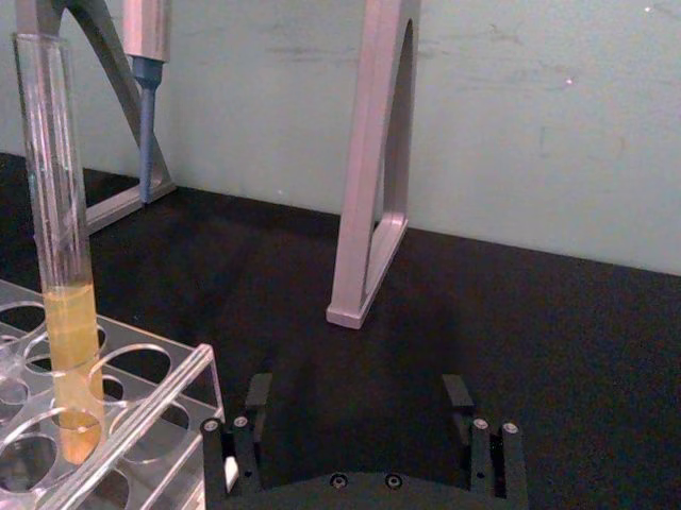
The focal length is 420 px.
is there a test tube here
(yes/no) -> yes
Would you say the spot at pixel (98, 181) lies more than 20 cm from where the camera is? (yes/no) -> yes
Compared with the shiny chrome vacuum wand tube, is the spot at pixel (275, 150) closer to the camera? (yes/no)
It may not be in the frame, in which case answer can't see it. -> can't see it
